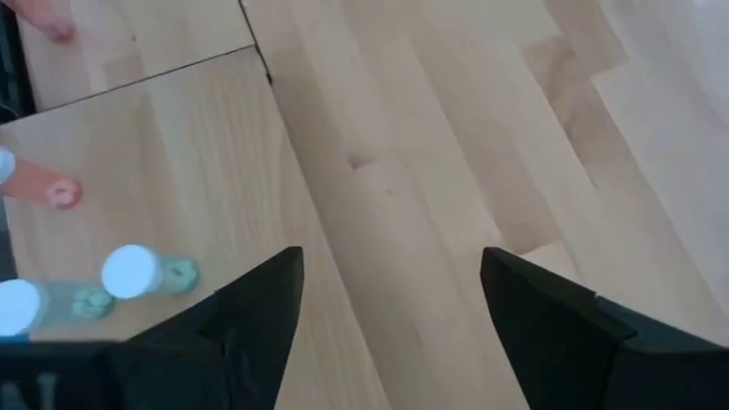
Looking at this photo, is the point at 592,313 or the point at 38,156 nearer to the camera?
the point at 592,313

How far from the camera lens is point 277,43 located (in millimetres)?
337

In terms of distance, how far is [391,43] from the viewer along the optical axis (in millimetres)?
341

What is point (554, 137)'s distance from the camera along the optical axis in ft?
1.063

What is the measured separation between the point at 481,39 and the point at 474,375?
0.292 meters

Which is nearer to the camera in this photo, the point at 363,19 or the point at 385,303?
the point at 385,303

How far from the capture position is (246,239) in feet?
0.821

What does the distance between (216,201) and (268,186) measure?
0.036m

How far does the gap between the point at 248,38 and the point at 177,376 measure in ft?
1.150

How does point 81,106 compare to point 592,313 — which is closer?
point 592,313

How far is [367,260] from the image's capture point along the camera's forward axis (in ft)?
0.965

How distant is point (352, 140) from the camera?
1.041 ft

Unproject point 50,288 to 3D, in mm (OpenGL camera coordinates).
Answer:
(-163, -43, -190)

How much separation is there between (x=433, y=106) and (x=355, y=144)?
0.253 feet

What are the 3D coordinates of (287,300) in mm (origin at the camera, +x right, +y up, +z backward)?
(-18, -22, -87)

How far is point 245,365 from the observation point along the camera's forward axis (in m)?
0.065

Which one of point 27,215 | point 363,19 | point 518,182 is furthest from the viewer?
point 363,19

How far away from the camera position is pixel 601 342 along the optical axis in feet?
0.205

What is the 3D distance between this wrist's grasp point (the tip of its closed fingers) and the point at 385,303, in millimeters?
187

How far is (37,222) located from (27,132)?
0.068 metres

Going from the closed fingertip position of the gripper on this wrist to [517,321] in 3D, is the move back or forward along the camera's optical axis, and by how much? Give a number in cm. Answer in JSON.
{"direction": "back", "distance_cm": 2.0}

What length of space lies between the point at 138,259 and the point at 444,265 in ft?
0.687

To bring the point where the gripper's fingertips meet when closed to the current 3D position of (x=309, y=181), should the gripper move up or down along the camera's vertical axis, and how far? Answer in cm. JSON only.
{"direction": "up", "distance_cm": 3.8}

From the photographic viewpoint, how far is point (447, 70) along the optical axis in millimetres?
336

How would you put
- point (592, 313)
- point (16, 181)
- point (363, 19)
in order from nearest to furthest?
1. point (592, 313)
2. point (16, 181)
3. point (363, 19)

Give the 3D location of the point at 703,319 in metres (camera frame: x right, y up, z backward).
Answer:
(0.268, -0.091, -0.292)

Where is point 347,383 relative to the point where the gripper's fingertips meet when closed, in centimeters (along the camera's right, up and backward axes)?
(-2.2, -9.3, -12.2)
